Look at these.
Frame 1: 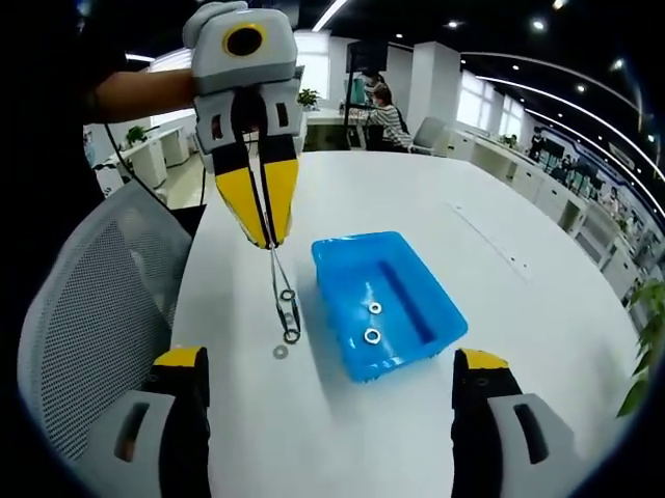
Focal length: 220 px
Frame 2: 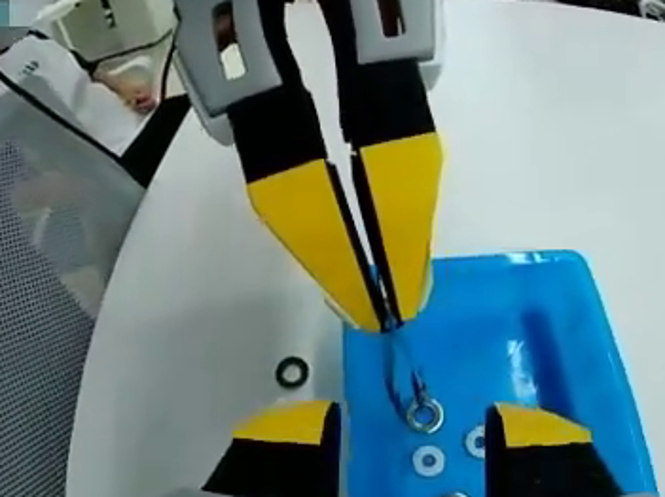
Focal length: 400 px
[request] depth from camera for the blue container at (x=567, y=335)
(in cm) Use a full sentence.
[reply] The camera sees the blue container at (x=567, y=335) at a depth of 18 centimeters.
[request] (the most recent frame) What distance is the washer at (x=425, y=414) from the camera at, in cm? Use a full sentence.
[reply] Seen from the camera, the washer at (x=425, y=414) lies at a depth of 19 centimeters.
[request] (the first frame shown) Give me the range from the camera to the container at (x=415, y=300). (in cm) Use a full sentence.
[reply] The distance from the camera to the container at (x=415, y=300) is 25 centimeters.
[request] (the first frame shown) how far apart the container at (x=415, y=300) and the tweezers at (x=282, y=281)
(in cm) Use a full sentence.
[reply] The direct distance between the container at (x=415, y=300) and the tweezers at (x=282, y=281) works out to 17 centimeters.
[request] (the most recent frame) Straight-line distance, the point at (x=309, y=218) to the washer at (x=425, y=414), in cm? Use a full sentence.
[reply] As the crow flies, the point at (x=309, y=218) to the washer at (x=425, y=414) is 14 centimeters.
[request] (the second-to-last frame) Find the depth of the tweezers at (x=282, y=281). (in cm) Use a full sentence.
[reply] From the look of it, the tweezers at (x=282, y=281) are 28 centimeters from the camera.
